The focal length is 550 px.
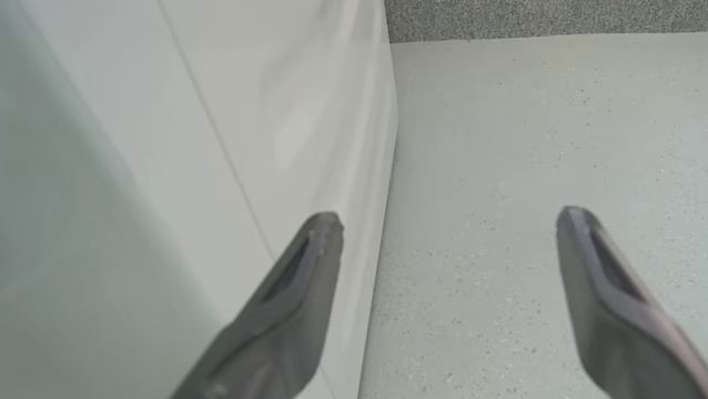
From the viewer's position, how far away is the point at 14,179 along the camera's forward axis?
171 mm

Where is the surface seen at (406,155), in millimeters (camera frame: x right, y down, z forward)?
(65, -55, 674)

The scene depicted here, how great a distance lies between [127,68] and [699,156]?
65.2 cm

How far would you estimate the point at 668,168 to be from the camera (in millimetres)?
598

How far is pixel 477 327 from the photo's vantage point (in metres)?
0.512

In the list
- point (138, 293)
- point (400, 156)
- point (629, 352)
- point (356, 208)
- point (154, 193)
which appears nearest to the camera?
point (629, 352)

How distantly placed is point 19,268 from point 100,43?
0.097 m

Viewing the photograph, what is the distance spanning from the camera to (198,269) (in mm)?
212

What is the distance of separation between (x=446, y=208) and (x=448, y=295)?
0.360 feet

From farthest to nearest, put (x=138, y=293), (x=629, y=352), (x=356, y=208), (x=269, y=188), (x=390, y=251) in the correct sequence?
(x=390, y=251) → (x=356, y=208) → (x=269, y=188) → (x=138, y=293) → (x=629, y=352)

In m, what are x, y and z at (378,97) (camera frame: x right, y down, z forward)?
(0.026, -0.107, 0.571)

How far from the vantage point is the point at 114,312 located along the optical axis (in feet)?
0.753

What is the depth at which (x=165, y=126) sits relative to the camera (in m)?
0.188

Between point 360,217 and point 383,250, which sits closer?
point 360,217

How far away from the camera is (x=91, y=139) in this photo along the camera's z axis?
0.517 ft

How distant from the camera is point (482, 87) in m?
0.741

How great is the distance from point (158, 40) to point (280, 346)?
0.438 feet

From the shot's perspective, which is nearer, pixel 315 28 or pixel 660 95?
pixel 315 28

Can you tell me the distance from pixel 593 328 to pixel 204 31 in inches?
7.09

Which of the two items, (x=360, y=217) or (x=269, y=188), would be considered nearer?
(x=269, y=188)

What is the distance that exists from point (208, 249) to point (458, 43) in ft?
2.267

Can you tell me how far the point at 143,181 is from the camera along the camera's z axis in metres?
0.178

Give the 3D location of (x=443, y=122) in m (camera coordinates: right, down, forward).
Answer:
(0.116, -0.100, 0.704)
